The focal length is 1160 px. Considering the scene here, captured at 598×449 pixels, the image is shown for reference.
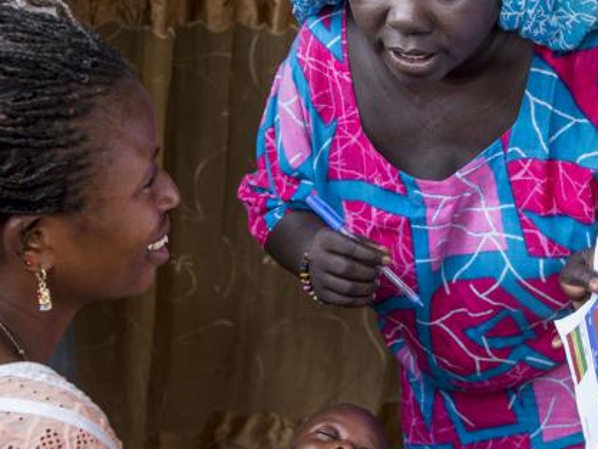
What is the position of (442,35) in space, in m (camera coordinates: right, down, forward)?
(0.21, -0.28, 1.73)

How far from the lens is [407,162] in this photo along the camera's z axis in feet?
6.33

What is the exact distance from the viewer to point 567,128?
1.88 meters

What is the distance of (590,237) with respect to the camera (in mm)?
1861

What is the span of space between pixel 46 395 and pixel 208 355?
2538 millimetres

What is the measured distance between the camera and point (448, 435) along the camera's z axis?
2096 millimetres

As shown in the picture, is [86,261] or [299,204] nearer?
[86,261]

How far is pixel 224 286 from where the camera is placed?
3.67 meters

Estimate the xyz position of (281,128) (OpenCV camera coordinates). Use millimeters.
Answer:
(-28, -167, 2051)

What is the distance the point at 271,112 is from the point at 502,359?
60 cm

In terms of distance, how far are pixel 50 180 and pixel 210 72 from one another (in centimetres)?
225

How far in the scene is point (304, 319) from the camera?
3.68 metres

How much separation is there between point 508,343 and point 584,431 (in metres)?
0.21

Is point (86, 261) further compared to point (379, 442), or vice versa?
point (379, 442)

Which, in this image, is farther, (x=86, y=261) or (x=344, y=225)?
(x=344, y=225)

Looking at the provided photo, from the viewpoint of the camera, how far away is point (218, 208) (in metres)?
3.60

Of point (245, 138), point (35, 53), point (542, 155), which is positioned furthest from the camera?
point (245, 138)

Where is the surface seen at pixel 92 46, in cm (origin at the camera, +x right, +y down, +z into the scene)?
(-23, -20, 135)

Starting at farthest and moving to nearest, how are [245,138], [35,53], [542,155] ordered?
1. [245,138]
2. [542,155]
3. [35,53]

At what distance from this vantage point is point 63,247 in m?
1.34

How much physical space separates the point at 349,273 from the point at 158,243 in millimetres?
516

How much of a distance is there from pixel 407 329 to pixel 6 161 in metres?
0.94

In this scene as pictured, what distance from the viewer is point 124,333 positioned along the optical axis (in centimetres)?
369
